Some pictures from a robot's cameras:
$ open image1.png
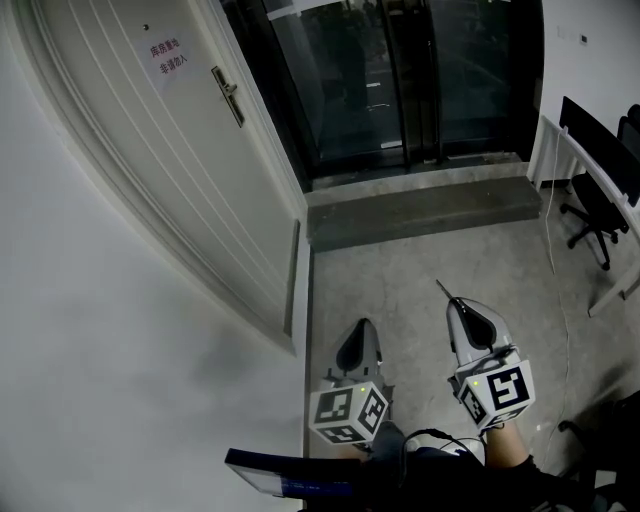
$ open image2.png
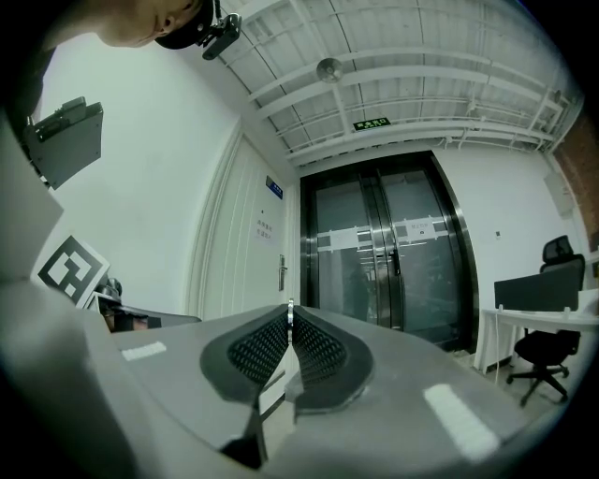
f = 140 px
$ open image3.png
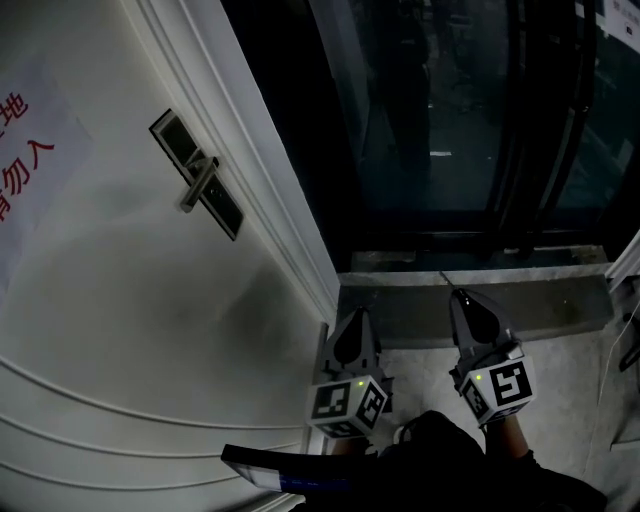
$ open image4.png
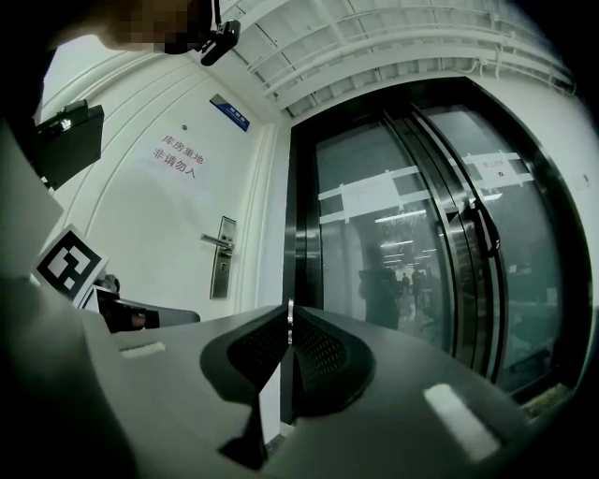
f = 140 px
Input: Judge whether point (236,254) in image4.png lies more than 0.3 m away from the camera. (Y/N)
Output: Y
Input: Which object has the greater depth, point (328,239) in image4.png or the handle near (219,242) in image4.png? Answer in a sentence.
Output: Point (328,239) in image4.png is the more distant one.
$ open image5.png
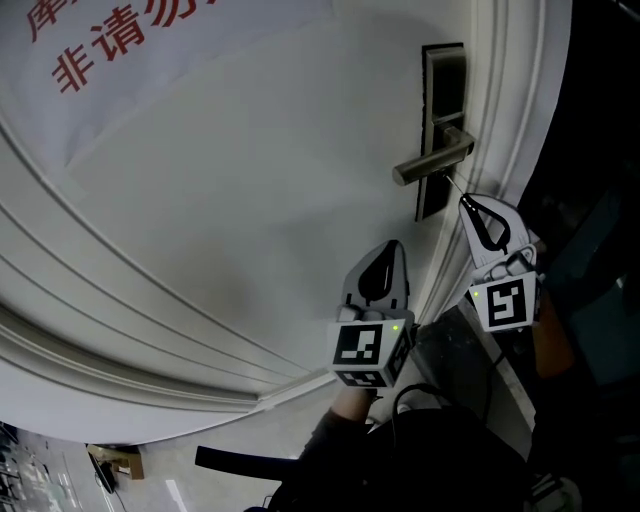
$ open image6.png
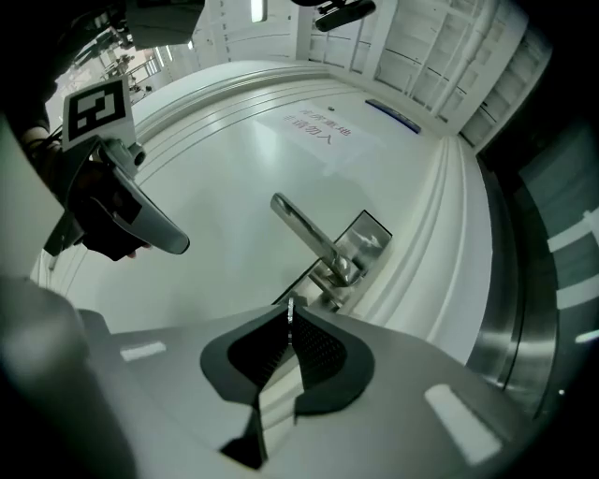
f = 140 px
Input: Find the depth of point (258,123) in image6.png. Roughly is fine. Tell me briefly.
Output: Depth: 0.3 m.
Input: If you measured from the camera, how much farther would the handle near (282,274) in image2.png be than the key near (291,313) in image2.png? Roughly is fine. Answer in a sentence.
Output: That's about 1.2 m.
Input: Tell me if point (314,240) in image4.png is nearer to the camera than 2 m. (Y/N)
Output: Y
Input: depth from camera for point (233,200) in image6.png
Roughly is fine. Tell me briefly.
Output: 0.2 m.
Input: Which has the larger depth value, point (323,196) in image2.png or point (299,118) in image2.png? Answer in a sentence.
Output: That's point (323,196) in image2.png.
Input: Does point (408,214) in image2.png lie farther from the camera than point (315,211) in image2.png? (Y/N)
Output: N
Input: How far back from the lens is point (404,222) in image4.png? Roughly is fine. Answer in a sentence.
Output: It's about 0.6 m away.
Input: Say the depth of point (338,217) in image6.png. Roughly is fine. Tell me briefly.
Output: 0.2 m.
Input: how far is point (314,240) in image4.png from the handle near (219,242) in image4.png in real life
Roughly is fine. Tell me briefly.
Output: approx 0.5 m
